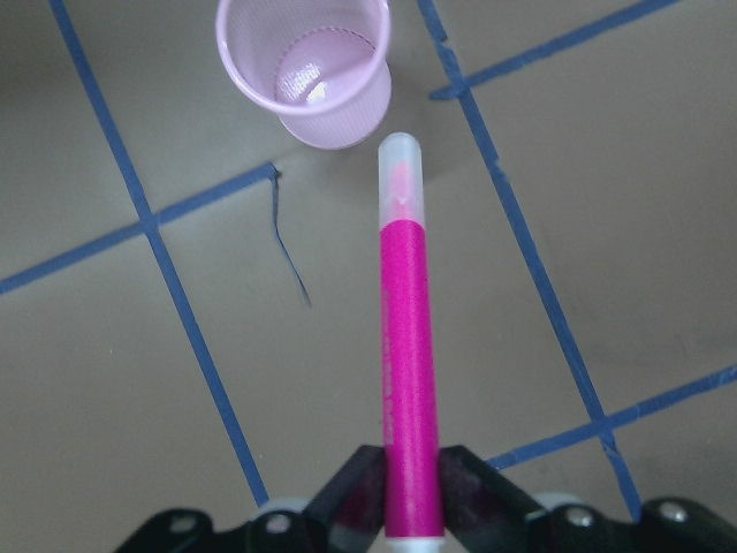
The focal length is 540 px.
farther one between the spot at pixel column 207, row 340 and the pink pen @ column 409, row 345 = The spot at pixel column 207, row 340
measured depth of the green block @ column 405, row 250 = Green block not found
